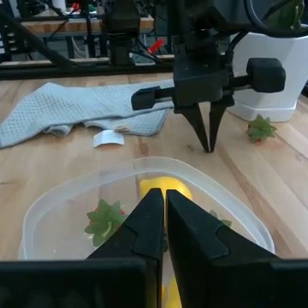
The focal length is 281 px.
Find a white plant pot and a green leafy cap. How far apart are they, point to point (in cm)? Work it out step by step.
White plant pot: pixel (303, 64), depth ≈ 41.5 cm
Green leafy cap: pixel (261, 129), depth ≈ 40.3 cm
Difference in the image plane ≈ 12.0 cm
Depth difference = 41.5 - 40.3 = 1.2 cm
Straight-line distance = sqrt(difference in the image plane^2 + depth difference^2) = sqrt(12.0^2 + 1.2^2) = 12.1 cm
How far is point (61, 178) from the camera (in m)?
0.347
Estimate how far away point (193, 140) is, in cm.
42.1
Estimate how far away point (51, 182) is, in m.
0.340
